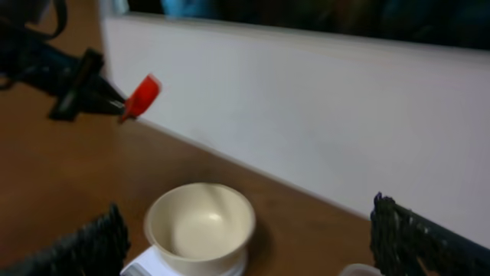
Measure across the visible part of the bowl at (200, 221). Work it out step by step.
Real span ~ 16.2 cm
Edges: (145, 229), (253, 229)
Span in the image = 253 - 145 = 108 px
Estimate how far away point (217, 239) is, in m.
0.434
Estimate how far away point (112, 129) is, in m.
0.881
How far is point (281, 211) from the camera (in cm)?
56.5
